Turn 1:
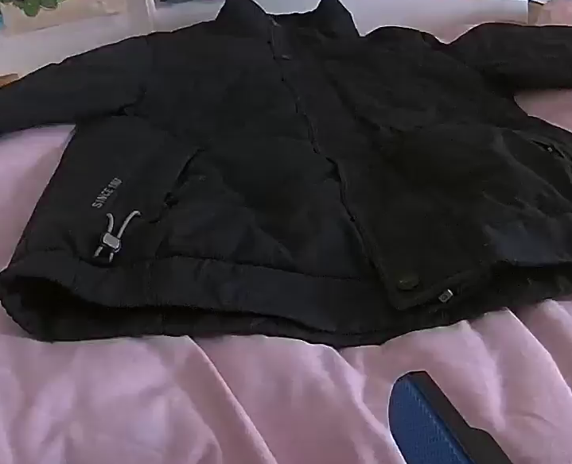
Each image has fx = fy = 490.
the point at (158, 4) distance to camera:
78 cm
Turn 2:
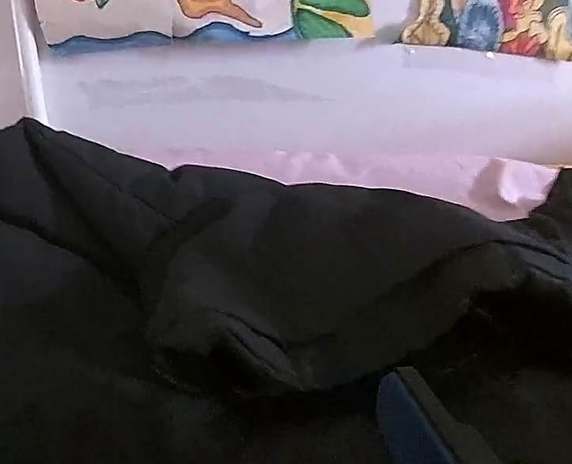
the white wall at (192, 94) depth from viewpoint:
36 cm
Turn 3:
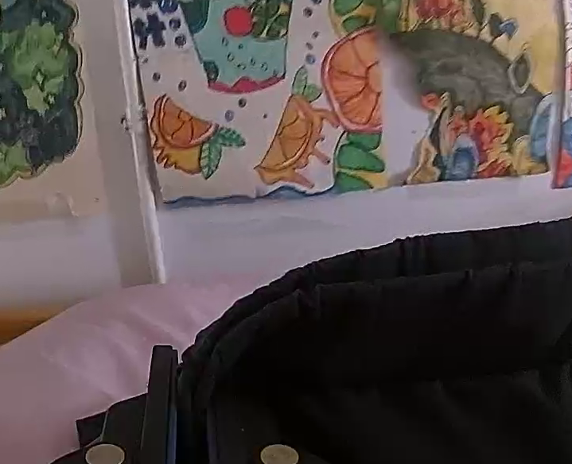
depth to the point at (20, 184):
46 cm
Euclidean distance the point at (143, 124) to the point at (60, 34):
13 cm
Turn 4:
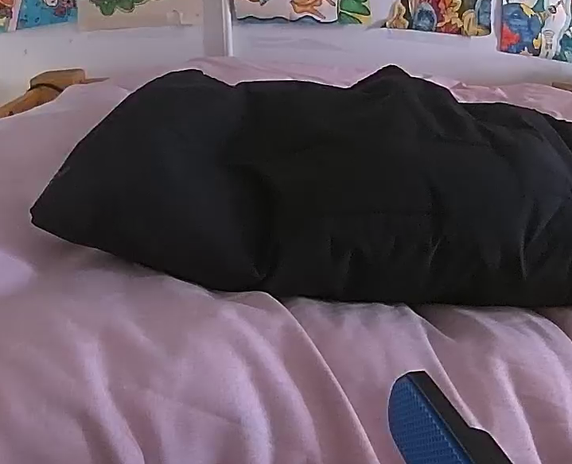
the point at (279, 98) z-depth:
36 cm
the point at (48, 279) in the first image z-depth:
21 cm
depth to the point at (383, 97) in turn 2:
39 cm
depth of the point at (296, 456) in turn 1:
17 cm
